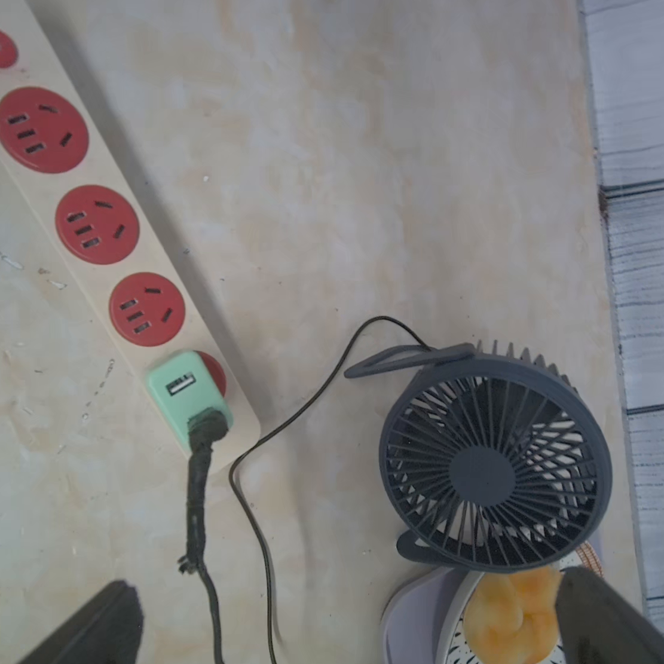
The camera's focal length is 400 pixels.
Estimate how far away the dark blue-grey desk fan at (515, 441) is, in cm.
22.8
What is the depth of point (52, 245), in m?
0.218
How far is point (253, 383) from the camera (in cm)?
26.7
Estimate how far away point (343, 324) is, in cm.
29.4
